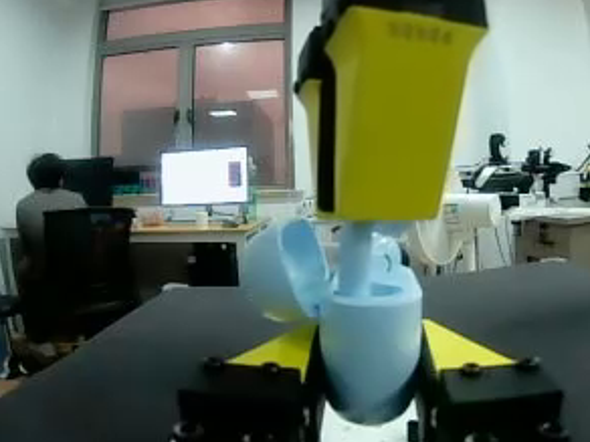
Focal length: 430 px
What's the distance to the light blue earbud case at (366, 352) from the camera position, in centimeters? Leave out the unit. 8.7
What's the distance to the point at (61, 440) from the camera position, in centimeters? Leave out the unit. 22.8
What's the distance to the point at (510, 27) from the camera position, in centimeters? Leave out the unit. 243.4
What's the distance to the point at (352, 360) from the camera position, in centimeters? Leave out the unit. 8.9
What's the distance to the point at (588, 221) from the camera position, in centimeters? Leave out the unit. 122.8
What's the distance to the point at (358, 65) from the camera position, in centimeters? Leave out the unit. 6.8
